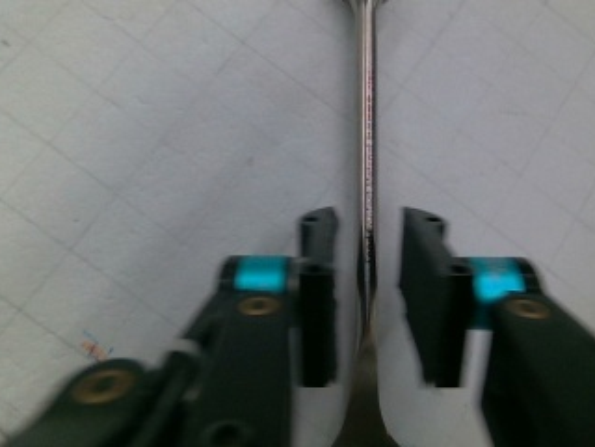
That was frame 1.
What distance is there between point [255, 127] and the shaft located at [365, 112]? 3.4 cm
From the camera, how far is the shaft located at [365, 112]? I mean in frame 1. 12.6 cm
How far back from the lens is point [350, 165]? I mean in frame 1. 12.4 cm
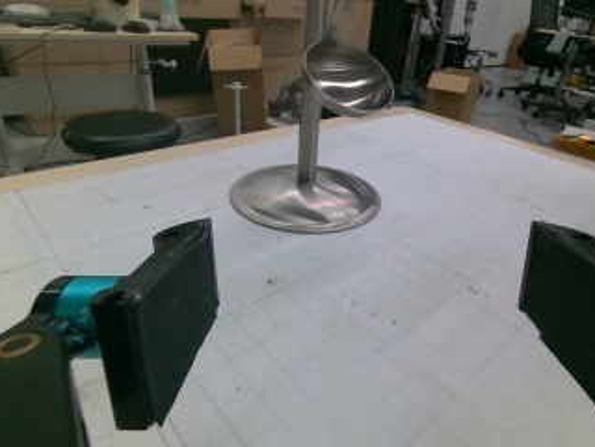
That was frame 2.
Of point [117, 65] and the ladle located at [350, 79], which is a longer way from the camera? point [117, 65]
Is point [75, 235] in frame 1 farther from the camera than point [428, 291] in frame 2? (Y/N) N
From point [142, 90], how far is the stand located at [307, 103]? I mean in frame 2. 181.6 cm
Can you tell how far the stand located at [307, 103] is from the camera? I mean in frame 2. 35.9 cm
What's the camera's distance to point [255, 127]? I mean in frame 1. 12.4 cm
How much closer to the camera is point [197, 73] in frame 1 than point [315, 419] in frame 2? 7.1 cm
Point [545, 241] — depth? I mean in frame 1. 12.4 cm
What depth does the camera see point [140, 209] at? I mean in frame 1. 12.0 cm
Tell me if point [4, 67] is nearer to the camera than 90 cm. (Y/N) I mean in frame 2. N
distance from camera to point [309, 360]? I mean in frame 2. 22.9 cm
